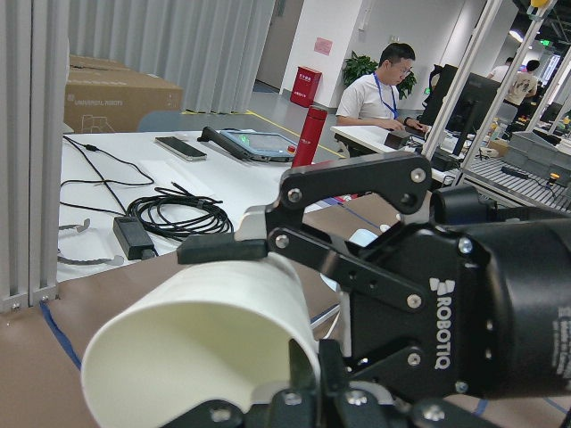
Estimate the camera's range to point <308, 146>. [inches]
53.6 inches
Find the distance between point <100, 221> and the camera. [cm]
81.4 centimeters
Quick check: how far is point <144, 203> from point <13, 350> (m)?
0.509 meters
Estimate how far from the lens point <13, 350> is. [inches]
16.7 inches
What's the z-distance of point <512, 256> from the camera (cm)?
15.4 centimeters
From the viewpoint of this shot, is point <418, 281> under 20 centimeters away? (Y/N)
Y
